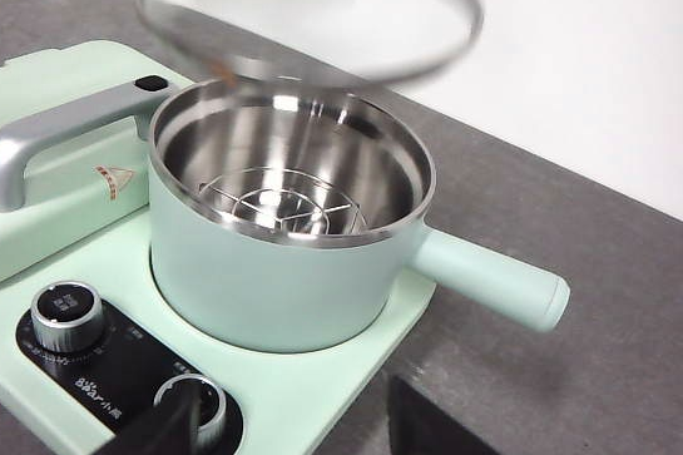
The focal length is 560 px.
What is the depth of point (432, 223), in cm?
51.7
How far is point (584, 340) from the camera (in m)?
0.44
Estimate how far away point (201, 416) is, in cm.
25.5
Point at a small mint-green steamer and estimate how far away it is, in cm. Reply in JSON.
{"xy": [291, 194], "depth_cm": 36.4}
